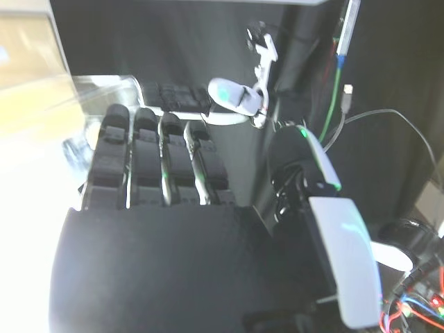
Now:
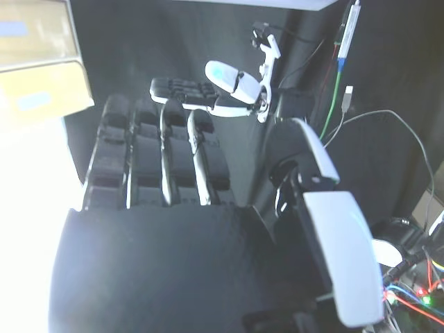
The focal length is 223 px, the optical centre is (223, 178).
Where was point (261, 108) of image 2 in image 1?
[258, 112]
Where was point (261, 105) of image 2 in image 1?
[259, 110]
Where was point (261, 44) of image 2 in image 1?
[256, 45]
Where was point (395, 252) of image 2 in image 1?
[404, 258]
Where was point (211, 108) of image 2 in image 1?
[206, 115]
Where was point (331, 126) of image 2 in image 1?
[333, 127]
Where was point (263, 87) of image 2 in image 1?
[259, 90]
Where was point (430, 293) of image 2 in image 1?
out of view
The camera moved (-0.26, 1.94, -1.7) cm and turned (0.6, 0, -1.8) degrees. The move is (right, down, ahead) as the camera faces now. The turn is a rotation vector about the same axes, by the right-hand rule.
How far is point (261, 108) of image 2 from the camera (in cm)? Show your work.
In image 1: (258, 112)
Lens distortion: small
Corrected for the turn = (258, 112) rotated by (-0.6, 0, 1.8) degrees = (260, 116)
Disparity in y = 116 - 108 = 8 px, too small to triangulate
Depth: about 42.4 cm
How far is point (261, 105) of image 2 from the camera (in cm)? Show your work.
In image 1: (259, 110)
Lens distortion: small
Corrected for the turn = (259, 110) rotated by (-0.6, 0, 1.8) degrees = (261, 114)
Disparity in y = 114 - 105 = 9 px, too small to triangulate
Depth: about 42.0 cm
